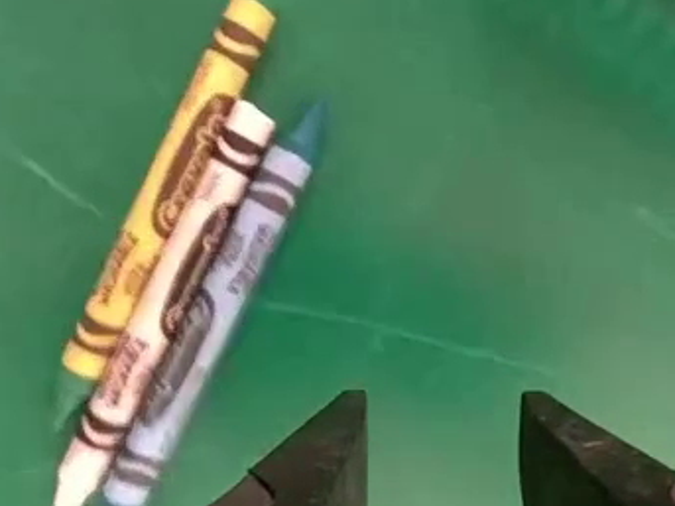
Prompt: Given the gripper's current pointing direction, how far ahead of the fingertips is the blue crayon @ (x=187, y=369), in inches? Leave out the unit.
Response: 0.7

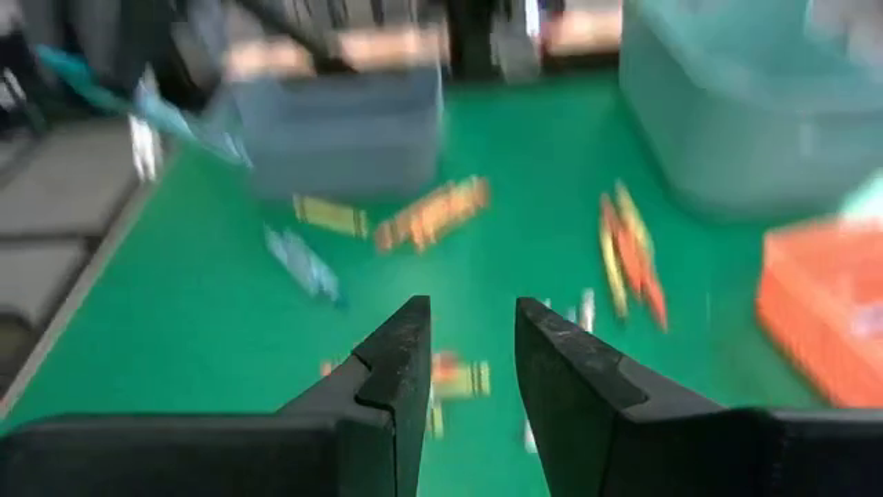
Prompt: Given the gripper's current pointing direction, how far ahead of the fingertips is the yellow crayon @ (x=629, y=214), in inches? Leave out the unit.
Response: 10.5

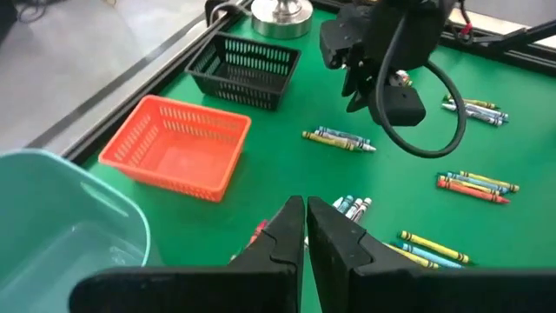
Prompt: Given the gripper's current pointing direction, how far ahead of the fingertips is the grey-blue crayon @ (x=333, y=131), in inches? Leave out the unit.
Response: 12.6

